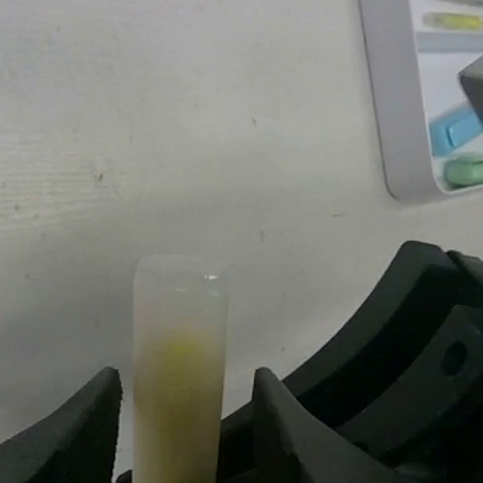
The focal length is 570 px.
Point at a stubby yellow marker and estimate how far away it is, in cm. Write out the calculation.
Location: (178, 399)
Endpoints: (135, 386), (223, 387)
Apparent size = sqrt((223 - 135)**2 + (387 - 386)**2) = 88 px
True size ~ 2.2 cm
Depth = focal length * true size / apparent size = 570 * 2.2 / 88 = 14.2 cm
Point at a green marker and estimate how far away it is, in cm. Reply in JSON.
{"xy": [476, 169], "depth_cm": 43.2}
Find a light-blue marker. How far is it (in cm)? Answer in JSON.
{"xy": [451, 129], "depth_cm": 40.2}
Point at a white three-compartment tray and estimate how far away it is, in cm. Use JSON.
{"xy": [393, 107], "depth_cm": 36.4}
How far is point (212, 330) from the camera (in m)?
0.137
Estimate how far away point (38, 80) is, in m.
0.257
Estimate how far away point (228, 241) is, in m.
0.315
